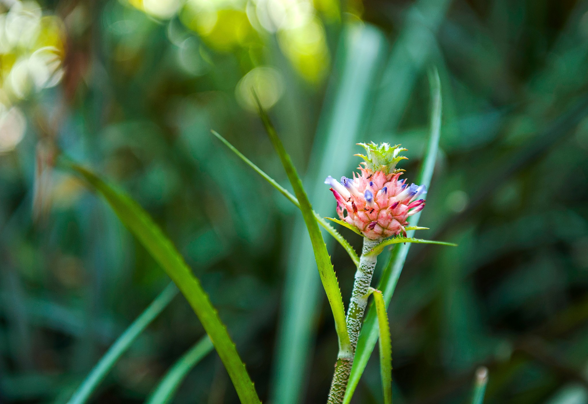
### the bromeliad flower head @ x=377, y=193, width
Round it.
5 centimeters

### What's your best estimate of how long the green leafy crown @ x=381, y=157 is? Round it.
3 centimeters

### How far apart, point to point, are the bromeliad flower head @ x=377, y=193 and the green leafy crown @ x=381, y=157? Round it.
2 centimeters

